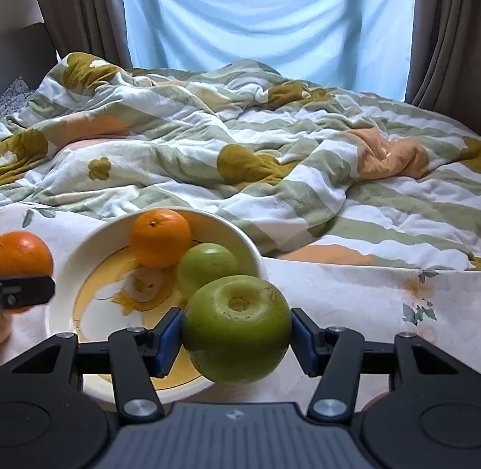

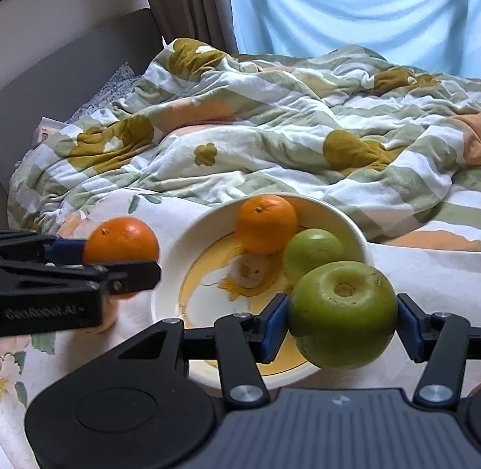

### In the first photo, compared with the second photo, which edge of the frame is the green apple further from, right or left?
right

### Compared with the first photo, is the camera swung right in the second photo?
no

